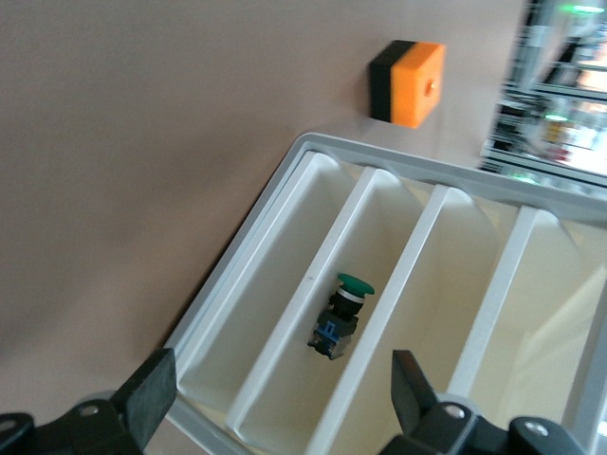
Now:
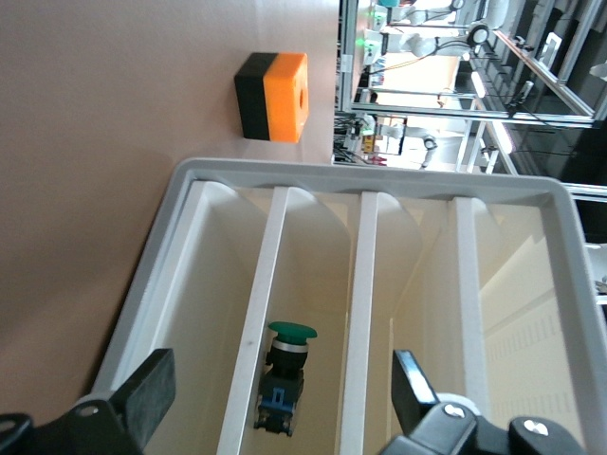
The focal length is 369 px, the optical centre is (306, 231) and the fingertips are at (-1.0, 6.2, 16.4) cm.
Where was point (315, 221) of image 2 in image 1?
[400, 201]
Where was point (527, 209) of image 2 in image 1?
[606, 233]
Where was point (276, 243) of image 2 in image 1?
[352, 211]
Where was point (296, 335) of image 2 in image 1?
[357, 288]
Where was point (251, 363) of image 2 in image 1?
[306, 291]
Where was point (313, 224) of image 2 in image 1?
[399, 203]
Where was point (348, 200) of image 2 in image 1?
[428, 189]
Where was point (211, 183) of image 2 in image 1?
[320, 154]
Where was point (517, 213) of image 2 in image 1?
[597, 236]
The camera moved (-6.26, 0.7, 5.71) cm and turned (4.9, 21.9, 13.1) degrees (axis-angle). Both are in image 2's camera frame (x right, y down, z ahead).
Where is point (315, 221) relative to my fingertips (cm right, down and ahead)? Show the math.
Match in image 1: (400, 201)
Lens distortion: small
With the camera's turn undone = (400, 201) rotated by (-4.9, -21.9, -13.1) degrees = (252, 229)
Shift in x = 252 - 315 = -63 px
Pixels from centre = 252 - 306 = -54 px
Depth = (focal length * move right - pixels from centre * move ahead) / shift = (369 * (-6.26) - (-54) * 5.71) / (-63) = (-2309.94 - (-308.34)) / (-63) = -2001.6 / (-63) = 31.8 cm
Right of the camera = (x - centre x) * depth / focal length = (315 - 306) * 31.8 / 369 = 0.8 cm
Down from the camera = (y - centre y) * depth / focal length = (221 - 231) * 31.8 / 369 = -0.9 cm
Offset = (right, down, depth) - fingertips = (0.8, -0.9, 31.8) - (-1.0, 6.2, 16.4) = (1.8, -7.1, 15.4) cm
Between the fingers? no
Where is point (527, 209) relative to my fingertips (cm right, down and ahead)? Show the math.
Match in image 1: (606, 233)
Lens distortion: small
With the camera's turn undone = (606, 233) rotated by (-4.9, -21.9, -13.1) degrees = (418, 220)
Shift in x = 418 - 527 = -109 px
Pixels from centre = 418 - 306 = 112 px
Depth = (focal length * move right - pixels from centre * move ahead) / shift = (369 * (-6.26) - 112 * 5.71) / (-109) = (-2309.94 - 639.52) / (-109) = -2949.46 / (-109) = 27.1 cm
Right of the camera: about 16.4 cm
Down from the camera: about -1.7 cm
Offset = (right, down, depth) - fingertips = (16.4, -1.7, 27.1) - (-1.0, 6.2, 16.4) = (17.4, -7.9, 10.7) cm
Between the fingers? no
